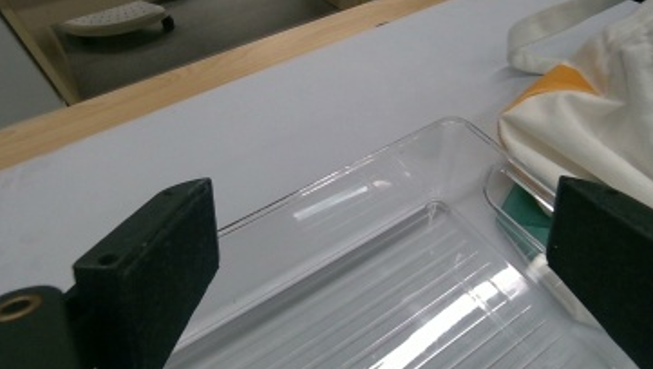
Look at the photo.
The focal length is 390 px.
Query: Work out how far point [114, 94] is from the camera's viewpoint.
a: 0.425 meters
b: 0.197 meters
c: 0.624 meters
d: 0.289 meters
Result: a: 0.425 meters
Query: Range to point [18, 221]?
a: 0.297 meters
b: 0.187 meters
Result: a: 0.297 meters
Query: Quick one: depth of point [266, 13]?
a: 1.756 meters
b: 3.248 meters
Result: a: 1.756 meters
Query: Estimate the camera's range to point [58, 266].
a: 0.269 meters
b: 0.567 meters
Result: a: 0.269 meters
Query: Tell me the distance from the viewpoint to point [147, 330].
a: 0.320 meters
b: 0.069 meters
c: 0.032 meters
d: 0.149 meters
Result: b: 0.069 meters
